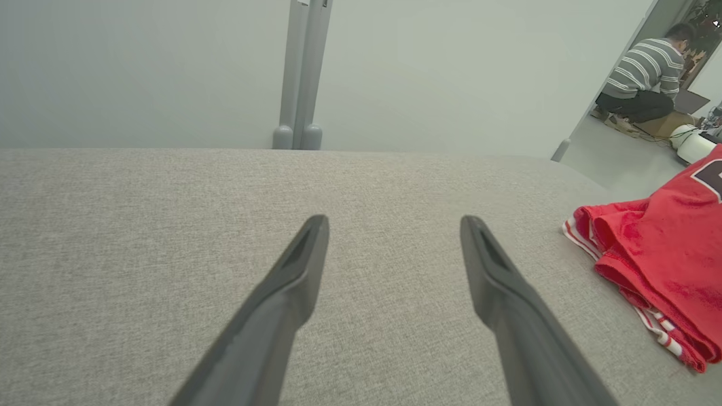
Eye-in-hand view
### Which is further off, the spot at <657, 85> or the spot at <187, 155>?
the spot at <657, 85>

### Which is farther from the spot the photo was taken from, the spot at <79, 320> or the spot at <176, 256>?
the spot at <176, 256>

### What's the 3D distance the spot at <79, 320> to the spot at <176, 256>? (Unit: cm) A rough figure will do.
6 centimeters

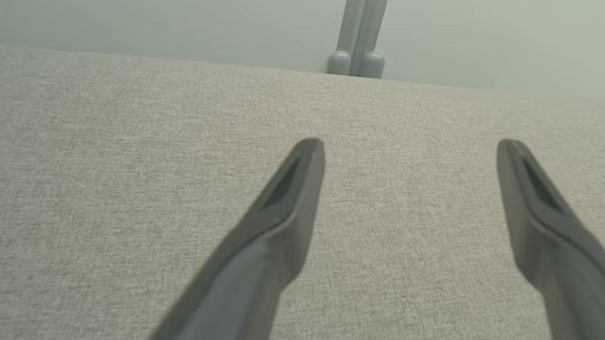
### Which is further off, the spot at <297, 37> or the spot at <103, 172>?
the spot at <297, 37>

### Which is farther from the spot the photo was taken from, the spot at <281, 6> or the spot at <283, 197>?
the spot at <281, 6>

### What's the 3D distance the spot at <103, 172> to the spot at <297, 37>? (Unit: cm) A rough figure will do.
45 centimeters

